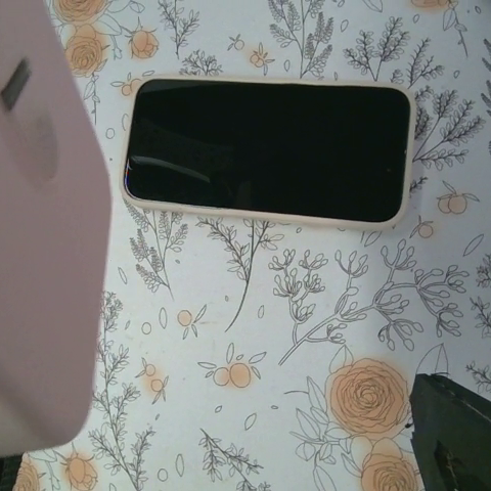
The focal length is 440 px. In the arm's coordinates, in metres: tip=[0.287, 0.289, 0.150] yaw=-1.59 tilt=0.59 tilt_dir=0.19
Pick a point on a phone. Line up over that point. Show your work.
Phone: pixel (284, 150)
Spot straight below the gripper: (261, 348)
Offset right in the picture ≈ 0.015 m
Offset up in the picture ≈ 0.101 m
Picture right, in the arm's axes = (cos(yaw), sin(yaw)) = (cos(-1.59), sin(-1.59)) = (-0.019, -1.000)
Picture up, in the arm's axes = (-sin(yaw), cos(yaw)) = (1.000, -0.019)
Move = offset right × picture right + offset up × picture up = 0.015 × (-0.019, -1.000) + 0.101 × (1.000, -0.019) = (0.101, -0.017) m
New position = tip + move = (0.287, 0.289) + (0.101, -0.017) = (0.388, 0.272) m
Length of the move = √(0.101² + (-0.017)²) = 0.102 m
Lined up already (within 0.02 m)? 0.102 ≥ 0.02, so no
